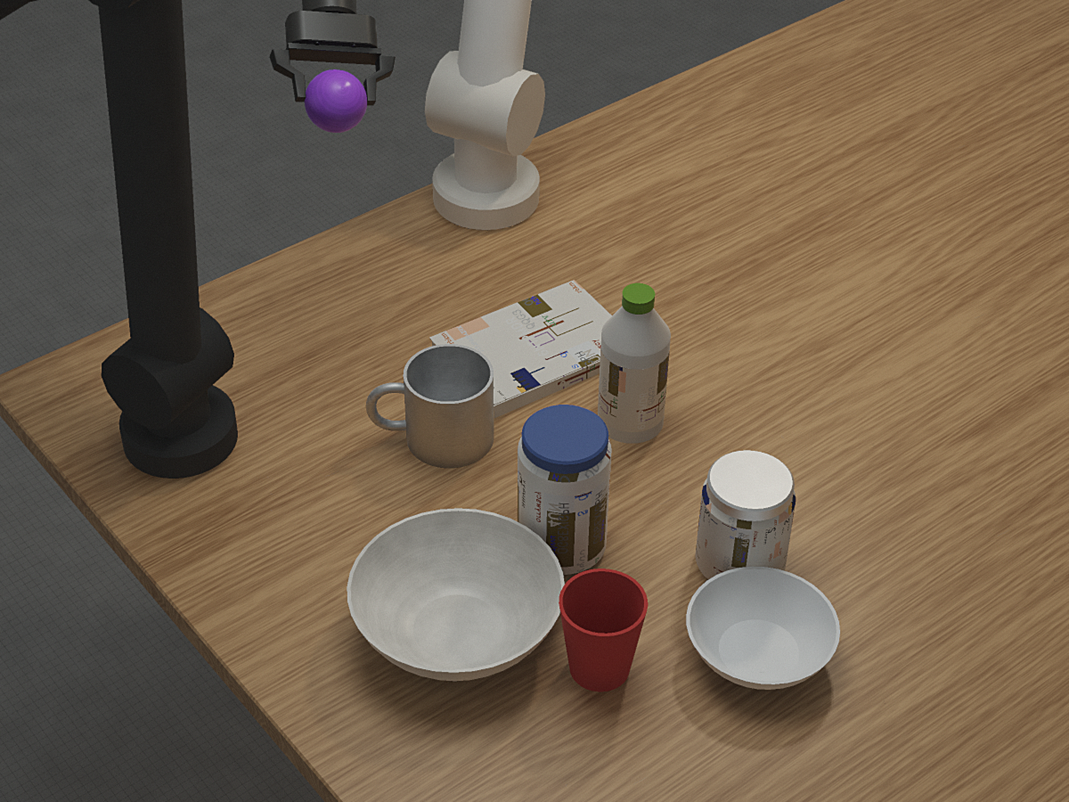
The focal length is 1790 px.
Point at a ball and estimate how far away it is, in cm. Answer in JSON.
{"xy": [335, 101], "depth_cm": 159.5}
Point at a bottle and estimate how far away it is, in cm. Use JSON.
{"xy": [633, 368], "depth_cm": 165.4}
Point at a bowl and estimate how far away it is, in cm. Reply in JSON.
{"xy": [455, 593], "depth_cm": 157.0}
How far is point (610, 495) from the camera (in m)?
1.668
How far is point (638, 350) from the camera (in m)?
1.643
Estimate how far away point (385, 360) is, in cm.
180.4
